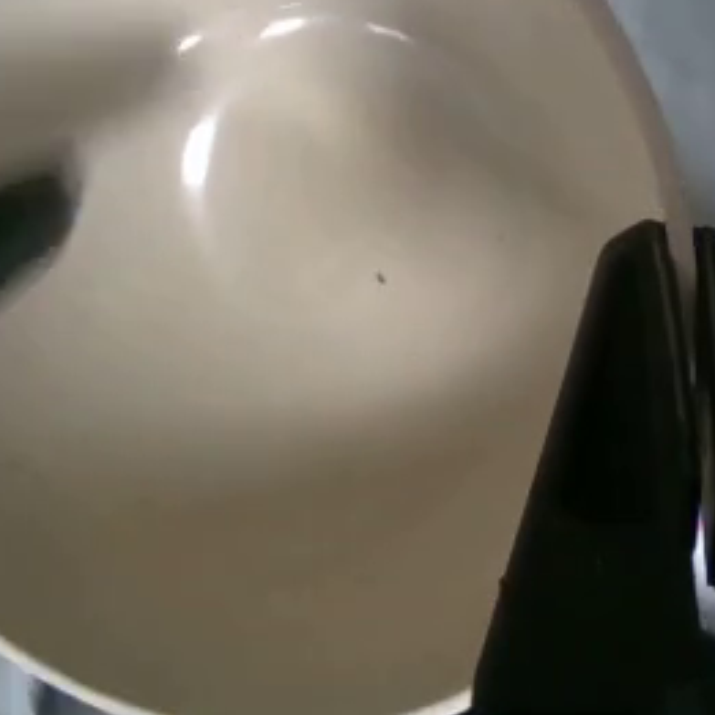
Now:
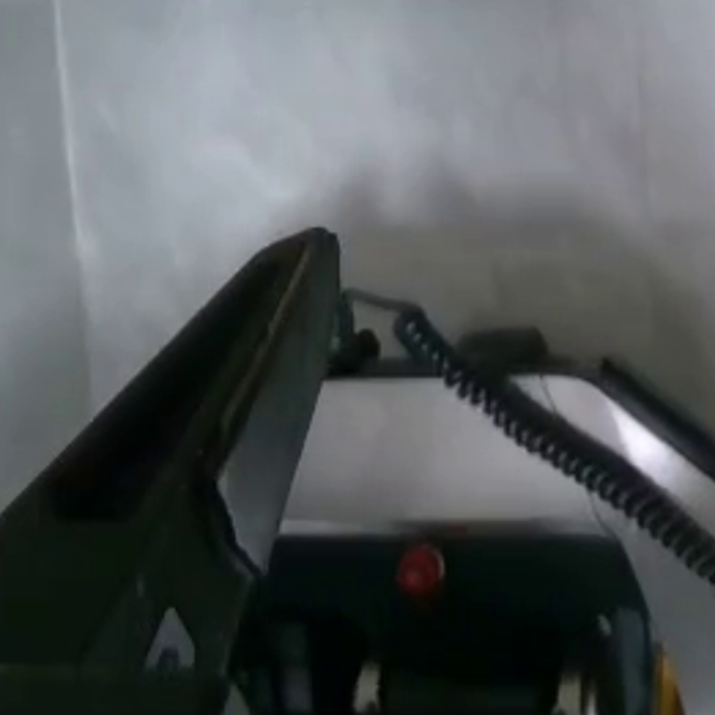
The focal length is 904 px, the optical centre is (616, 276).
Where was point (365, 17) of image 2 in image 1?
out of view
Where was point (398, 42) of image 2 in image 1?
out of view
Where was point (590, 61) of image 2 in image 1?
out of view
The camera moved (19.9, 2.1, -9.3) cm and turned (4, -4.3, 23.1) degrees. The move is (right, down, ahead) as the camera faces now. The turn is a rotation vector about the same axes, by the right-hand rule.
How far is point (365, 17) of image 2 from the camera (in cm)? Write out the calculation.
Same point in image 1: out of view, so can't triangulate
Depth by eye ≈ 78.1 cm
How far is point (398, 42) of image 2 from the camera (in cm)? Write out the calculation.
Same point in image 1: out of view, so can't triangulate
Depth by eye ≈ 77.8 cm
